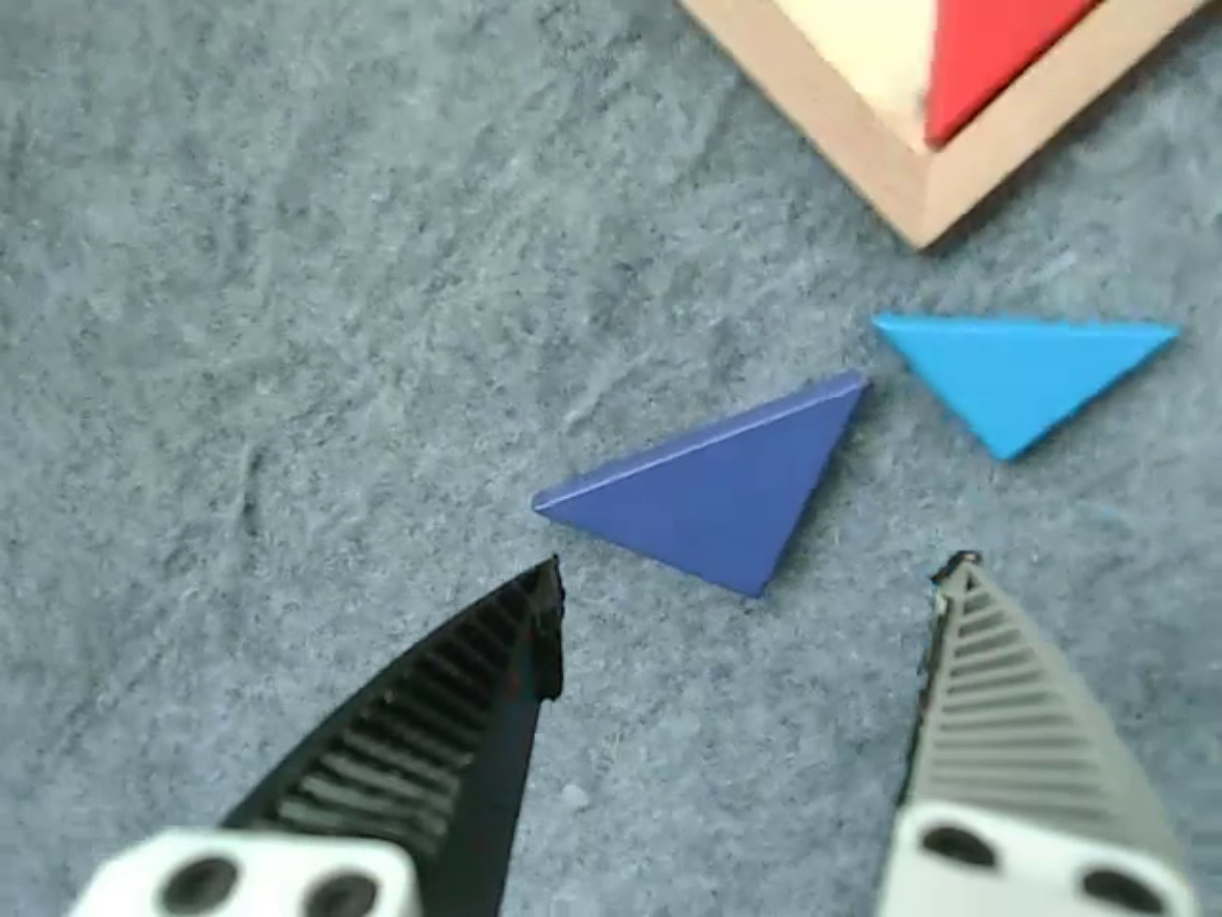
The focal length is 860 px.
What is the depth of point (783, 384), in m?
0.160
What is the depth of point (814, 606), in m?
0.172
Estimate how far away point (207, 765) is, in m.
0.213
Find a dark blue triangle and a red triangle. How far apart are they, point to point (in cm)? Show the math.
Dark blue triangle: pixel (711, 501), depth ≈ 15.9 cm
Red triangle: pixel (986, 39), depth ≈ 13.1 cm
Offset in the image plane ≈ 8.1 cm
Depth offset = 15.9 - 13.1 = 2.8 cm
Total distance = √(offset in the image plane² + depth offset²) = √(8.1² + 2.8²) = 8.6 cm
